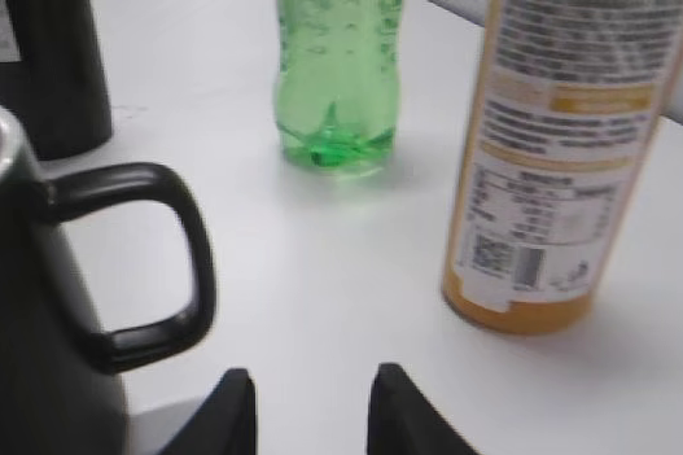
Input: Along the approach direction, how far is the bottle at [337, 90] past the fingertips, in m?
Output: Measured along the approach axis, the fingertips are short of the bottle at [337, 90] by 0.190 meters.
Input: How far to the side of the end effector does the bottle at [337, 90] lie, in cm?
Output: Laterally, the bottle at [337, 90] lies away from the gripper tips by 1.3 centimeters right.
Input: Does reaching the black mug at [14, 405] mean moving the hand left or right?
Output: To grasp the black mug at [14, 405], the jaws have to slide left.
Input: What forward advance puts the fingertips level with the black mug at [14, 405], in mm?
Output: The axial distance from the jaws to the black mug at [14, 405] is 9 millimeters.
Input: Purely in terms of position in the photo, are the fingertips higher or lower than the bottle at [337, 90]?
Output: The fingertips are lower in the photo.
